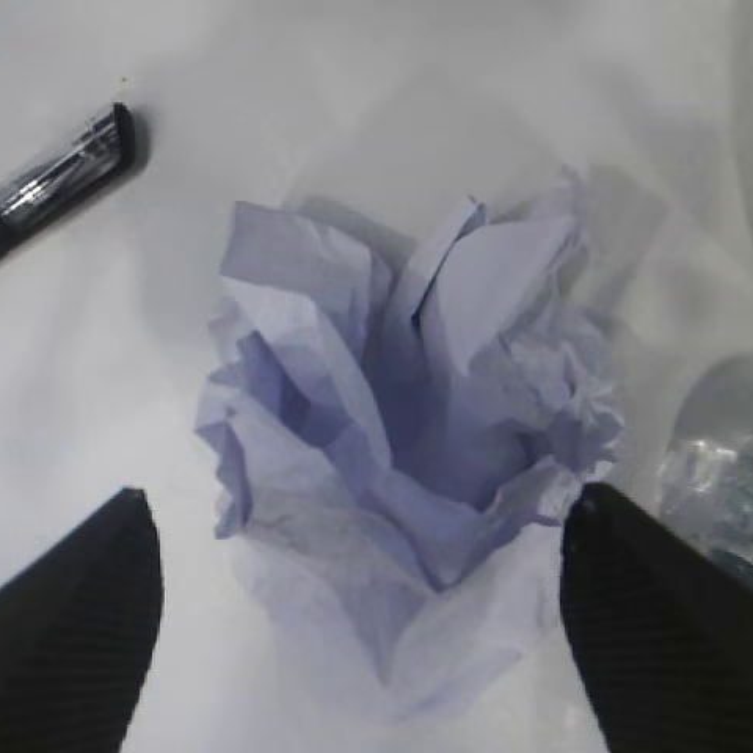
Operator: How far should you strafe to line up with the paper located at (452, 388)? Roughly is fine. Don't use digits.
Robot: Right by two centimetres
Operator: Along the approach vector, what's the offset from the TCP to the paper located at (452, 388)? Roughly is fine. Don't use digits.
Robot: Four centimetres
